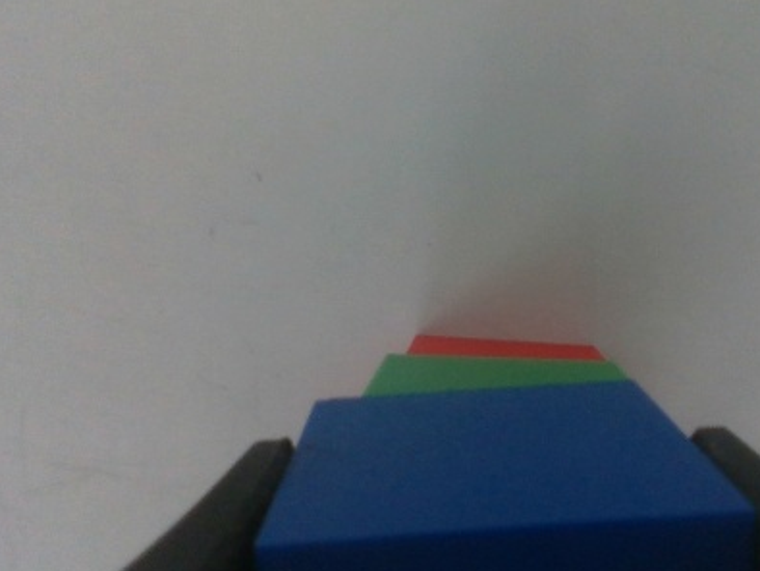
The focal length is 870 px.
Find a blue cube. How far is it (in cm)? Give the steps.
Pixel: (508, 506)
Edges: (272, 505), (749, 505)
Size in pixels = 749 − 272 = 477 px
Physical size ≈ 5.4 cm
Distance from the camera = focal length × physical size / size in pixels = 870 × 5.4 / 477 = 9.8 cm
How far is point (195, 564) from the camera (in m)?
0.086
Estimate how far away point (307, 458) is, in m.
0.119
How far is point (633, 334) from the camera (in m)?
0.245
